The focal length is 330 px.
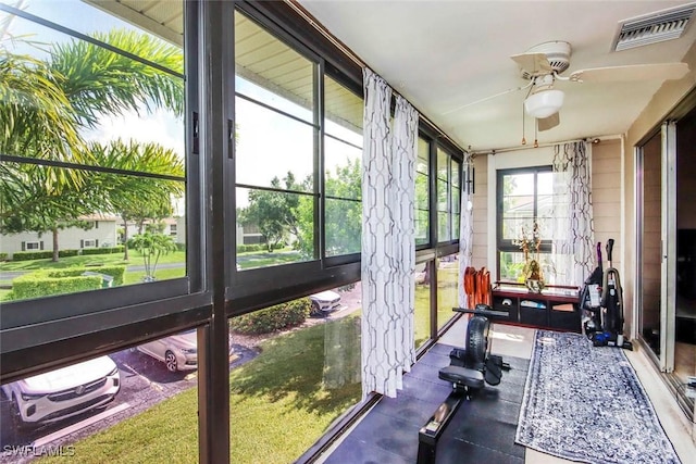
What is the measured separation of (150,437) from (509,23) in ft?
8.88

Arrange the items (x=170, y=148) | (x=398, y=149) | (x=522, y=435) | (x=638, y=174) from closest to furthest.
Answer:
(x=170, y=148) → (x=522, y=435) → (x=398, y=149) → (x=638, y=174)

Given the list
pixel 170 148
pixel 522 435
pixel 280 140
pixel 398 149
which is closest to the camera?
pixel 170 148

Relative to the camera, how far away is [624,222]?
4199 millimetres

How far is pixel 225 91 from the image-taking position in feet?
4.48

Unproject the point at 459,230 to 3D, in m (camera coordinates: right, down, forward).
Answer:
(1.73, -0.02, 5.05)

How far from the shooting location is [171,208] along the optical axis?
1263 mm

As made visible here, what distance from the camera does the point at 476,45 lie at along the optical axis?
2094mm

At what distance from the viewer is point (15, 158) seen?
882 mm

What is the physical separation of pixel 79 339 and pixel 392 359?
198 centimetres

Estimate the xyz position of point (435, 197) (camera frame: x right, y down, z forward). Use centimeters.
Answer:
(102, -41, 380)

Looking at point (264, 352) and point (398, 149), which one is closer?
point (264, 352)

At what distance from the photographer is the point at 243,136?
1.54 metres

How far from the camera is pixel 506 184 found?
17.2 ft

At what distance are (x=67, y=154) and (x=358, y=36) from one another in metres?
1.66

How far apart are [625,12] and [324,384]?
9.48ft

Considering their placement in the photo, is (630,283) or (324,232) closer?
(324,232)

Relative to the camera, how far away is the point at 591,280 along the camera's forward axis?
12.8 ft

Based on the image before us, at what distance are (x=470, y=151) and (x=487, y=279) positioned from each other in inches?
79.9

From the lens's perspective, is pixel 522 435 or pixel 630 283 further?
pixel 630 283

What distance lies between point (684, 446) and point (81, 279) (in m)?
3.30

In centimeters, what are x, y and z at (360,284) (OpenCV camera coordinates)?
(9, 39, 245)

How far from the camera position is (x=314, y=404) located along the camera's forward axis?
2.21m
